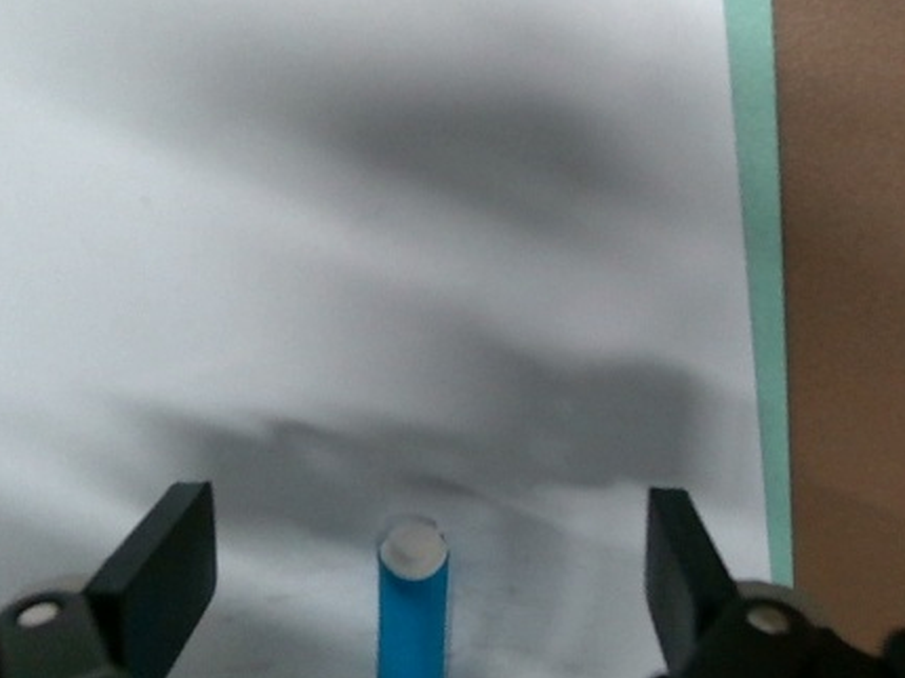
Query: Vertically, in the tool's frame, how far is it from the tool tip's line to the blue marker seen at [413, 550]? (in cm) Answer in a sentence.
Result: You need 1.8 centimeters down.
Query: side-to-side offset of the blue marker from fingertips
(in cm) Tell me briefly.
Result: For the blue marker: 0.7 centimeters left.
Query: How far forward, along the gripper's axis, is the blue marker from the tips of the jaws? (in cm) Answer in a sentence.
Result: The blue marker is 2.0 centimeters ahead.
